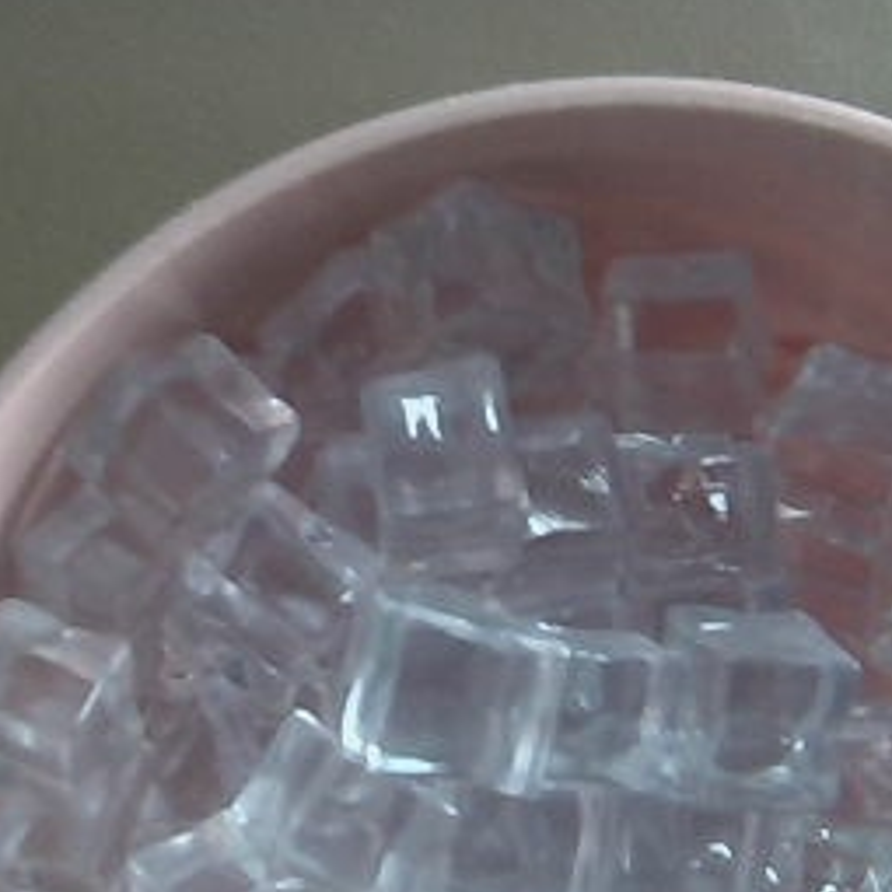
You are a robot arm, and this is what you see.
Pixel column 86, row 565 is 2 inches above the table.
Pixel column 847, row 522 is 2 inches above the table.
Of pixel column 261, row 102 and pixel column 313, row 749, pixel column 313, row 749 is higher.
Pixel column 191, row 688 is 2 inches above the table.
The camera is 12 inches above the table.
